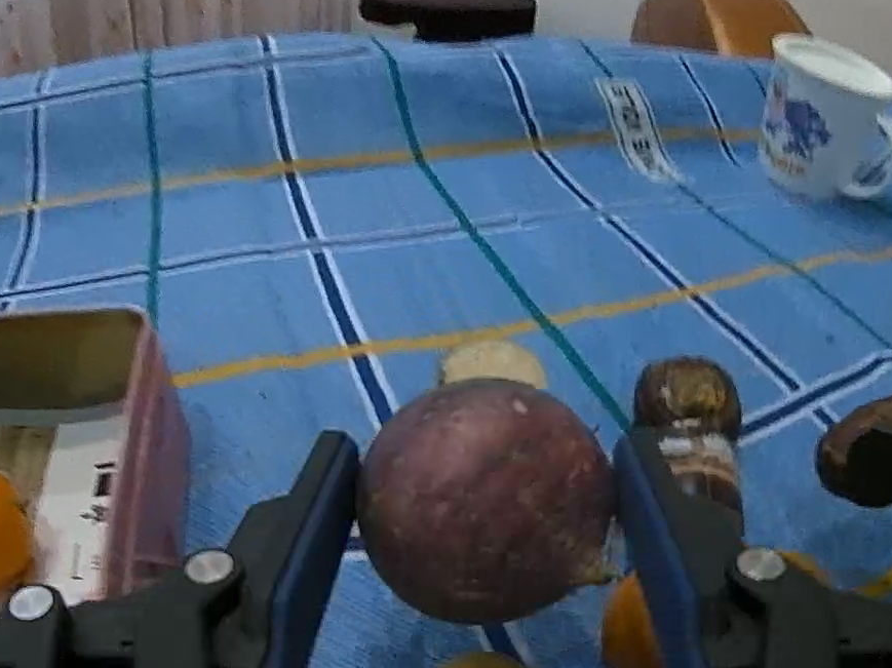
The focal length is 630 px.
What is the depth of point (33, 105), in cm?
30.1
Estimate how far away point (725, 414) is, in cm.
19.5
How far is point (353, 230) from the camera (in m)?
0.300
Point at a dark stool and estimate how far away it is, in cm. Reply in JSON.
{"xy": [449, 12], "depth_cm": 187.9}
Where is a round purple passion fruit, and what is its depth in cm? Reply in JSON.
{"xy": [489, 499], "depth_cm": 9.7}
